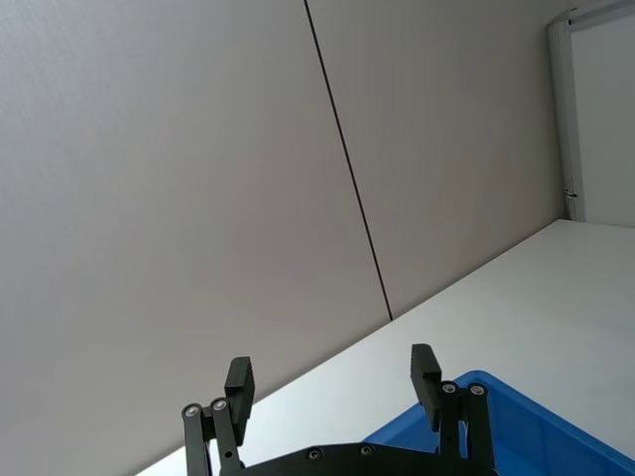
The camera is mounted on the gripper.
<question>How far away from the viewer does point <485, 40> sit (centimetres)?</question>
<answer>Roughly 61.4 cm.</answer>
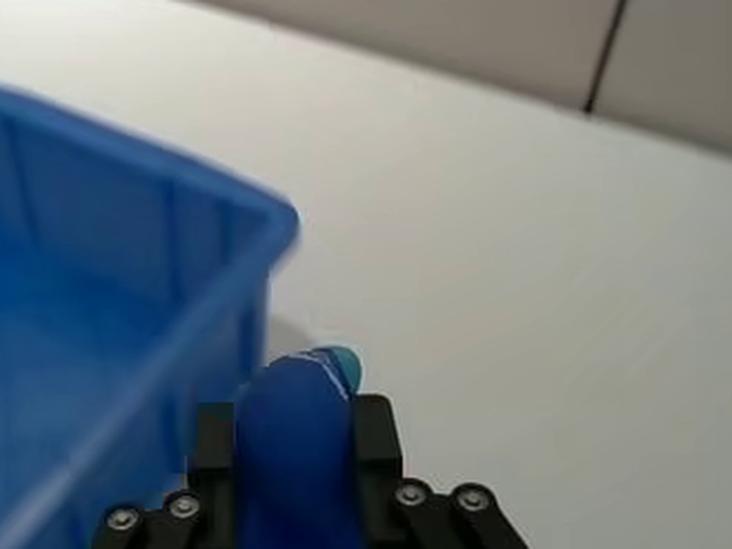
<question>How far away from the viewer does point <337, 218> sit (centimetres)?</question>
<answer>Roughly 40.3 cm.</answer>
